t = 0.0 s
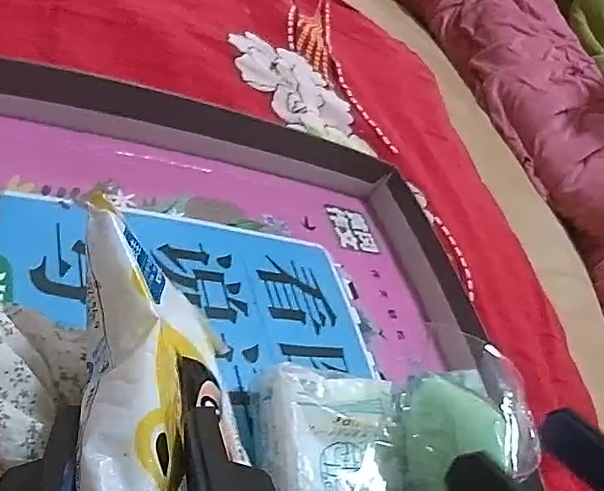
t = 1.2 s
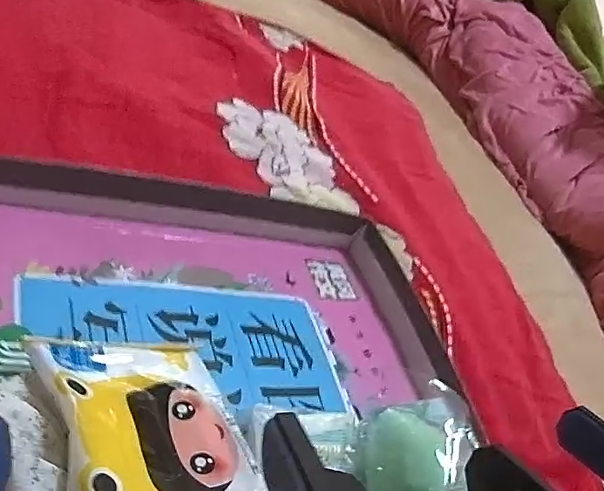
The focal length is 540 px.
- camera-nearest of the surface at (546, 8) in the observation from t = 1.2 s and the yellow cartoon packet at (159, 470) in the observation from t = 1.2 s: the yellow cartoon packet at (159, 470) in the observation from t = 1.2 s
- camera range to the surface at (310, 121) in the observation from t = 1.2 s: 48.4 cm
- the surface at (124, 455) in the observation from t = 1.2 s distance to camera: 15.6 cm
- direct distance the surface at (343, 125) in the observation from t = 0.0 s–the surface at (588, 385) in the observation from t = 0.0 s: 33.4 cm
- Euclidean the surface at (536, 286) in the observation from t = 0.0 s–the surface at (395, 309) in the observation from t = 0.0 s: 22.6 cm
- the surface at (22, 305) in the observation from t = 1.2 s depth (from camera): 21.5 cm
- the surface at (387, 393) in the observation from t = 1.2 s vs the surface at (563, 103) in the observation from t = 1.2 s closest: the surface at (387, 393) in the observation from t = 1.2 s
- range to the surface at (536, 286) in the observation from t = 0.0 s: 44.6 cm
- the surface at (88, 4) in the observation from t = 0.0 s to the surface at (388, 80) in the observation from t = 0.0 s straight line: 31.2 cm
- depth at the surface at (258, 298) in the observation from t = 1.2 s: 30.1 cm
